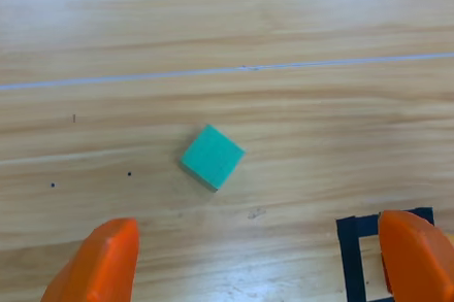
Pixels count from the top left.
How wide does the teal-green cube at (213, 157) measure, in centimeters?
4.3 cm.
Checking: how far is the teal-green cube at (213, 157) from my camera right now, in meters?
0.339 m.
